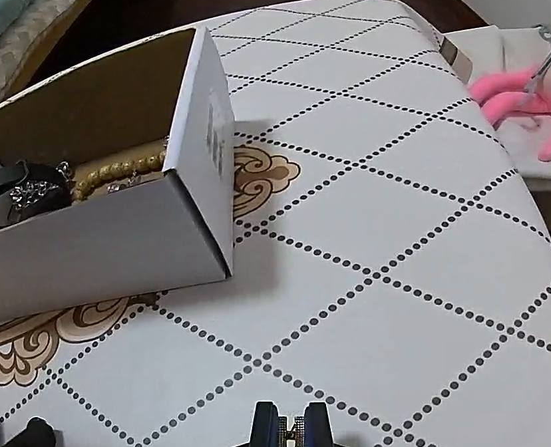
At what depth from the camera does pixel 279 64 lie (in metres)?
0.292

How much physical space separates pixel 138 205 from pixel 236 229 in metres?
0.070

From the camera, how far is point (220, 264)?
17.5 cm

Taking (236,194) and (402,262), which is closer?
(402,262)

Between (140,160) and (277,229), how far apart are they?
0.332ft

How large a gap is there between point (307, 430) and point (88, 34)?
210.2cm

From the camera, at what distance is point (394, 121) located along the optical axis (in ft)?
0.756

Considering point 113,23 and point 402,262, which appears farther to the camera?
point 113,23

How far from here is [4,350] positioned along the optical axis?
0.621 ft

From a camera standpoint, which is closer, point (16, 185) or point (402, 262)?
point (402, 262)

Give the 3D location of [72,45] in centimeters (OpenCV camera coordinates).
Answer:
(-94.6, -89.2, 165.4)

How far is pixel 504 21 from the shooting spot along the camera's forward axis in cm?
88.9

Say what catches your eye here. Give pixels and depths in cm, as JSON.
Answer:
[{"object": "box", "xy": [80, 256], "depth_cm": 16.1}]

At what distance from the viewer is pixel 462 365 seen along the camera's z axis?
141 mm

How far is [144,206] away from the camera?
0.461ft

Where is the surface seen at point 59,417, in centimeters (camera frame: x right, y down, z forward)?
(-10.5, 8.6, 15.9)

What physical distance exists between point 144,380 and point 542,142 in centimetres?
62.6

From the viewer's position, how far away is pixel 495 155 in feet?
0.663
